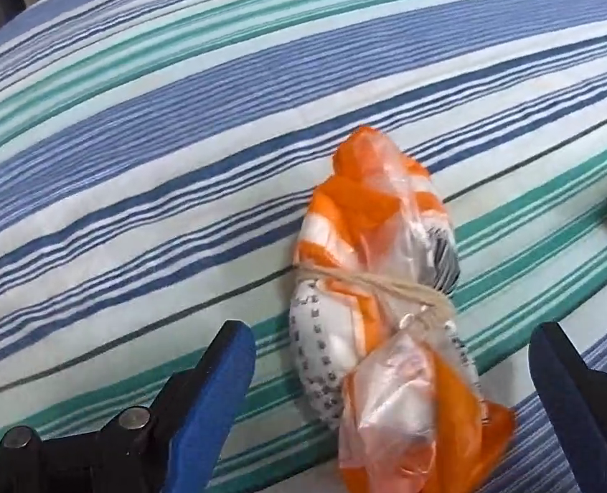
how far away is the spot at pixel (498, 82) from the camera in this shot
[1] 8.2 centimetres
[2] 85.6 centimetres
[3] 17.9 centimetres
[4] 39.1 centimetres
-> 3
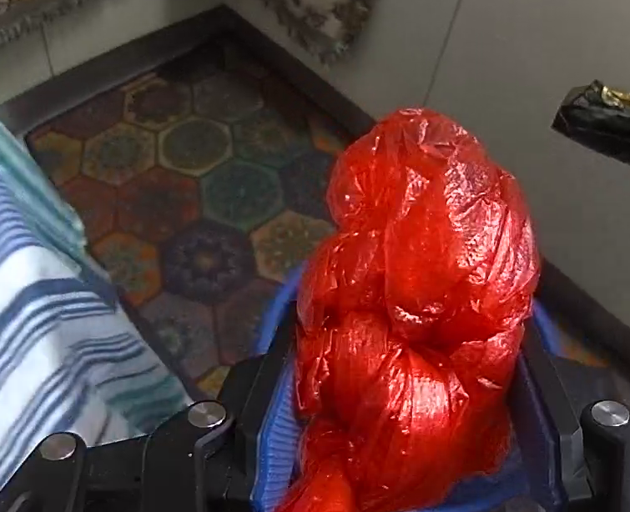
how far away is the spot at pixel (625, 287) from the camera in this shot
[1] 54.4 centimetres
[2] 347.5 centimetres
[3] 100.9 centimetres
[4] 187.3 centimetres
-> 1
